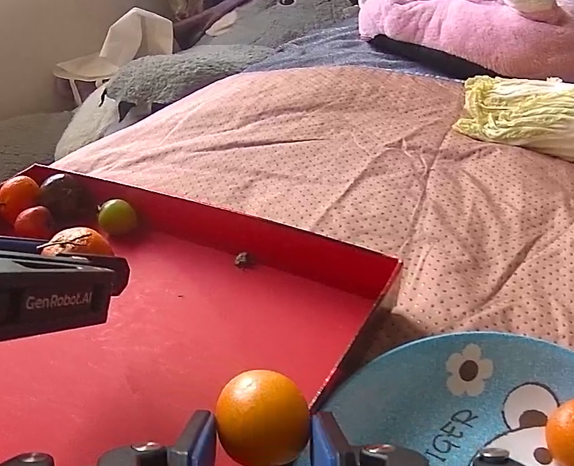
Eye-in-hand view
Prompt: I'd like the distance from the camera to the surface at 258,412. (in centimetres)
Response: That's 12.9 cm.

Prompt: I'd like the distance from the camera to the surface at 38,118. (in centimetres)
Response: That's 113.3 cm.

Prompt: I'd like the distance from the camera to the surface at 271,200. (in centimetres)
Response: That's 40.5 cm.

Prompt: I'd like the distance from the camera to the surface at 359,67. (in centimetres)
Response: That's 62.3 cm.

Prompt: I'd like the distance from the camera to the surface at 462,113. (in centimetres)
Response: That's 52.1 cm.

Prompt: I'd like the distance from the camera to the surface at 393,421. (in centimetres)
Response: That's 23.2 cm.

